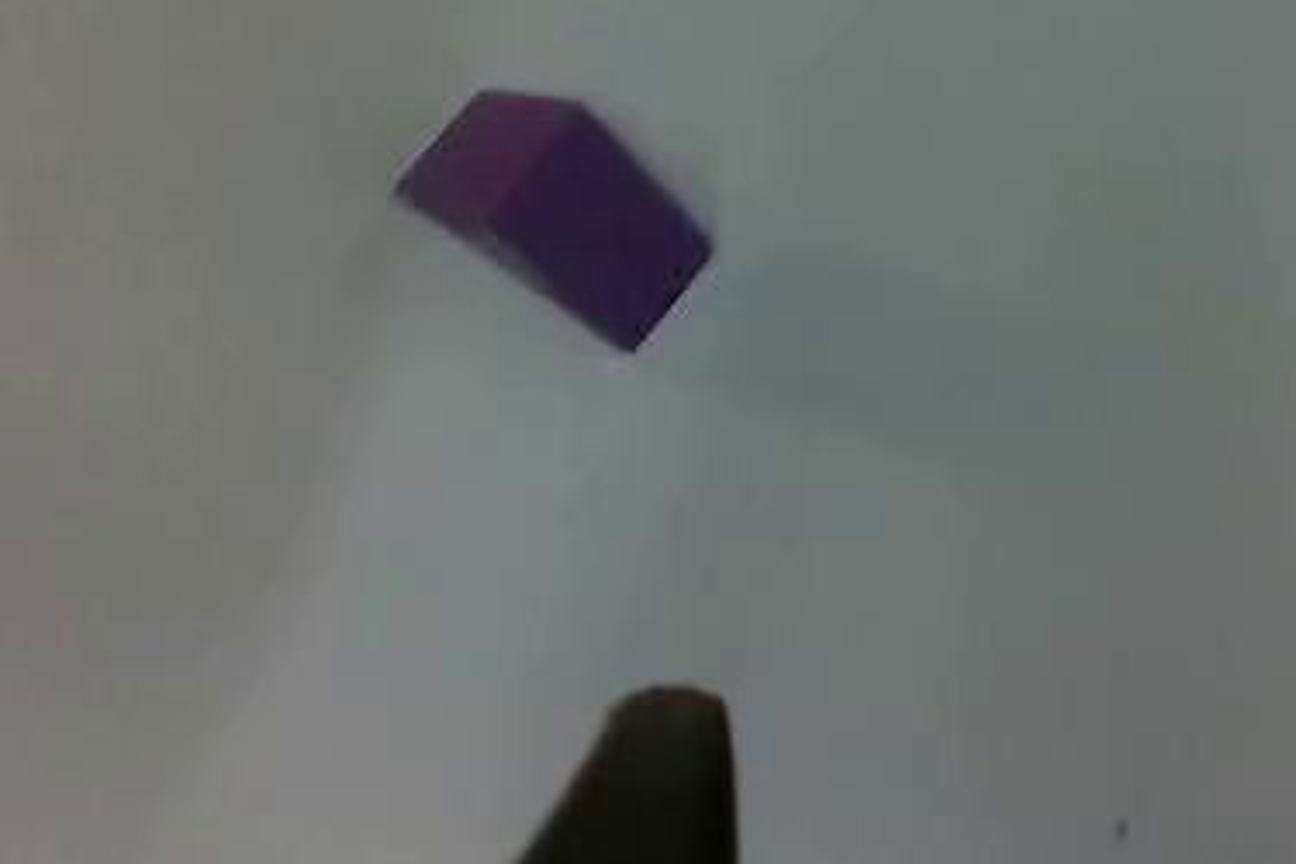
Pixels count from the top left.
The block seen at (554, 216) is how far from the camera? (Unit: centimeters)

Roughly 38.2 cm.

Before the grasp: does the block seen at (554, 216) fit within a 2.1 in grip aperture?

Yes

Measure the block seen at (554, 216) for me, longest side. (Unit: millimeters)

Roughly 58 mm.

